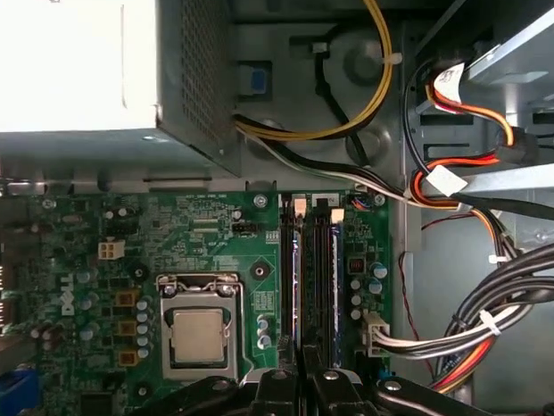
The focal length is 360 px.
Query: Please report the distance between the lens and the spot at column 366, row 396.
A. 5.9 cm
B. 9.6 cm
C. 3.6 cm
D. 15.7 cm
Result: B. 9.6 cm
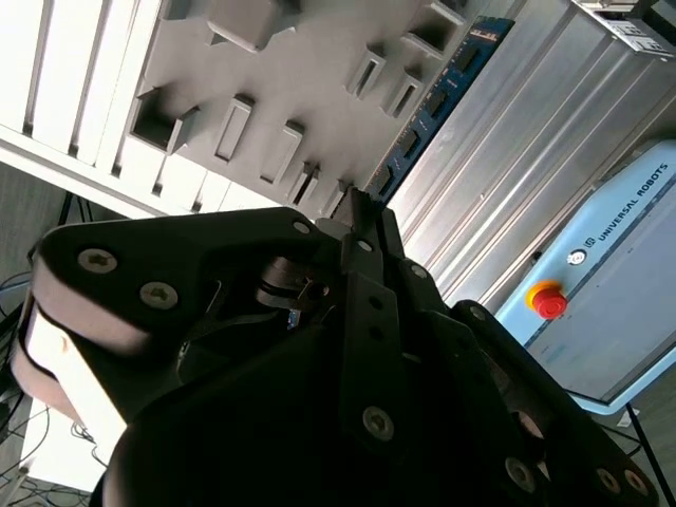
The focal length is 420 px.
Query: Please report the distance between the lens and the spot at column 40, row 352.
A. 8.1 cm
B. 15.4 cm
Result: A. 8.1 cm
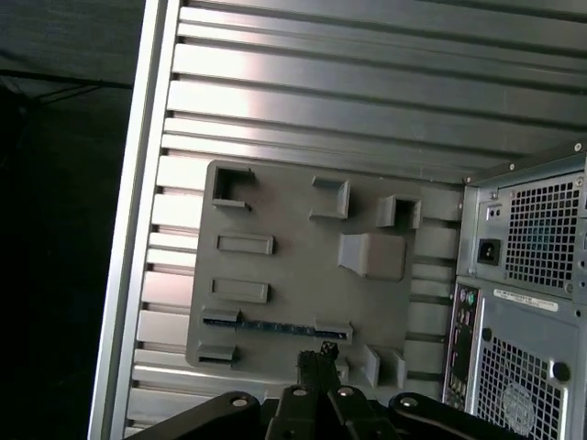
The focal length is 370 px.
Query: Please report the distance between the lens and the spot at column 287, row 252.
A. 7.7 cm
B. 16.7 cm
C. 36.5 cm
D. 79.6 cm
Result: C. 36.5 cm
